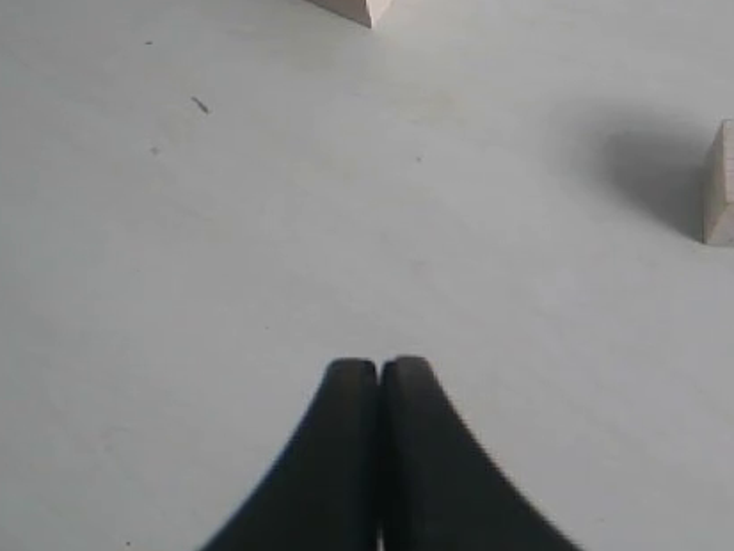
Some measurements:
- Report the depth value at the spot at pixel x=267, y=121. [cm]
- 42.8 centimeters
- Report the depth value at the spot at pixel x=237, y=420. [cm]
- 37.5 centimeters
- Report the depth value at the spot at pixel x=230, y=384. [cm]
- 38.1 centimeters
- Report the depth value at the spot at pixel x=192, y=487. [cm]
- 36.7 centimeters
- Report the depth value at the spot at pixel x=98, y=292. [cm]
- 40.6 centimeters
- Report the depth value at the spot at pixel x=320, y=267. [cm]
- 39.5 centimeters
- How much distance separates the camera from the spot at pixel x=606, y=79? [cm]
- 41.0 centimeters
